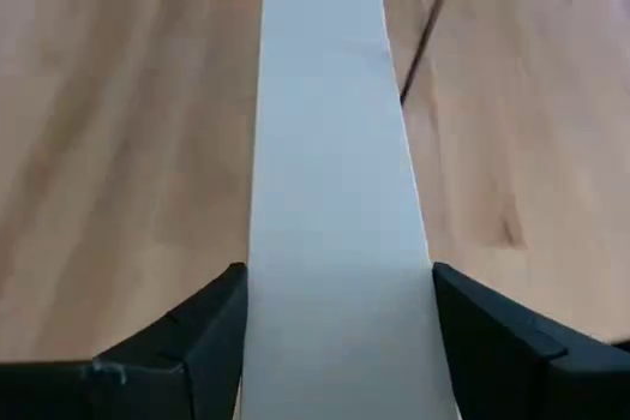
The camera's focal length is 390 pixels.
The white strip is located 27 millimeters from the end effector's fingertips.
